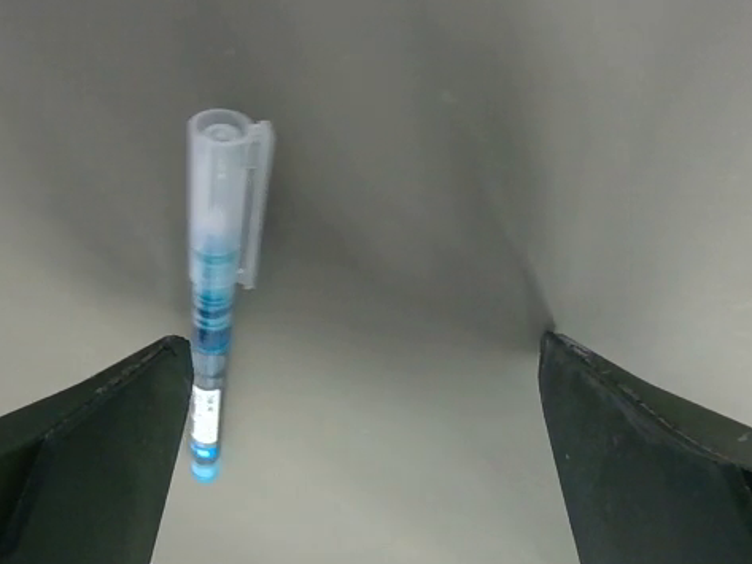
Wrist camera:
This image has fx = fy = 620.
Along the approach direction, how far must the gripper still advance to reach the blue pen at pixel <228, 143>?
0.012 meters

Tell me which way, left or right, the TCP should go for the blue pen at pixel <228, 143>.
[A] right
[B] left
[B] left

